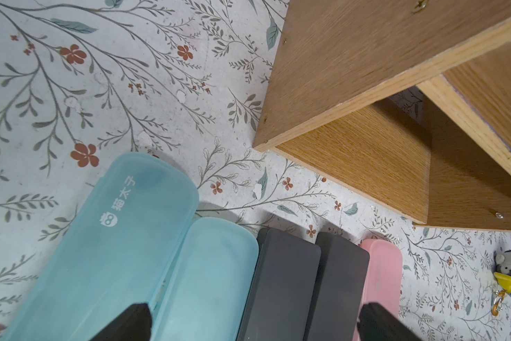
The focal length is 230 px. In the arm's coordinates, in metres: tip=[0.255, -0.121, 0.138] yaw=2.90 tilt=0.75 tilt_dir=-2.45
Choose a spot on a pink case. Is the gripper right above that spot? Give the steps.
Pink case: pixel (382, 288)
Going straight down, the gripper lands at: (193, 260)
Gap right in the image ~ 0.259 m
Gap up in the image ~ -0.061 m
Image right, in the arm's axes = (cos(yaw), sin(yaw)) = (cos(2.90), sin(2.90)) = (-0.971, 0.239)
Image up, in the arm's axes = (-sin(yaw), cos(yaw)) = (-0.239, -0.971)
Move = gap right * image right + gap up * image up = 0.259 * (-0.971, 0.239) + (-0.061) * (-0.239, -0.971) = (-0.237, 0.121) m
Target = tip + move = (0.255, -0.121) + (-0.237, 0.121) = (0.018, 0.000) m
Distance to move = sqrt((-0.237)**2 + 0.121**2) = 0.266 m
Lined up (within 0.02 m)? 0.266 >= 0.02, so no
